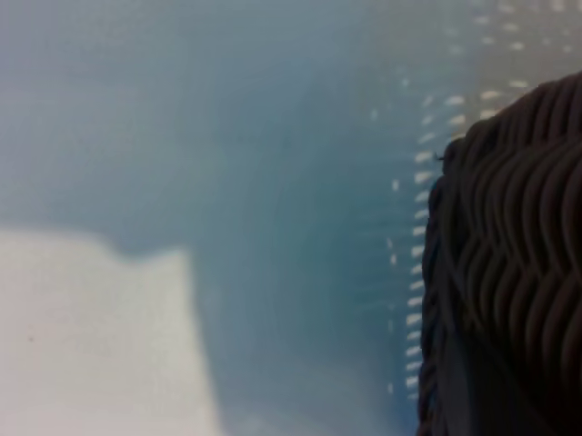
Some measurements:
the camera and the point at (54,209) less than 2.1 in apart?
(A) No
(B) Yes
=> A
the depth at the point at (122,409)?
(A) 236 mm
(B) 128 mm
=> B
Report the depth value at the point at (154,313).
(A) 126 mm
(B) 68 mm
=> A
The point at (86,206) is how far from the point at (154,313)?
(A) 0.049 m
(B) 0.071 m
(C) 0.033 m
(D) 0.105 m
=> C
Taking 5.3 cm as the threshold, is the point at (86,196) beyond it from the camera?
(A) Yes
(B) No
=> A
